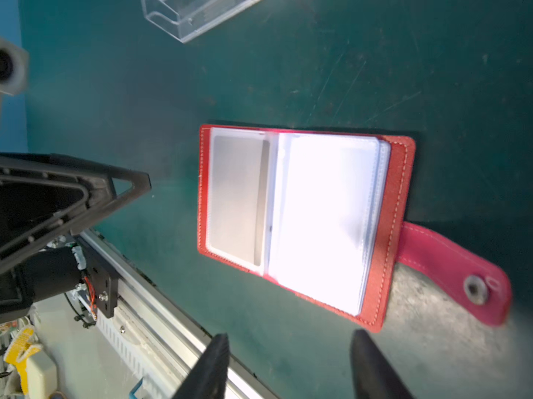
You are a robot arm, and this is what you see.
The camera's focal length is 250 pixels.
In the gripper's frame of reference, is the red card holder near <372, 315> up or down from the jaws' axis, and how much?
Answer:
Down 27 millimetres.
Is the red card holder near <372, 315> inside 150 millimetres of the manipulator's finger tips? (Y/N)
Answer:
Y.
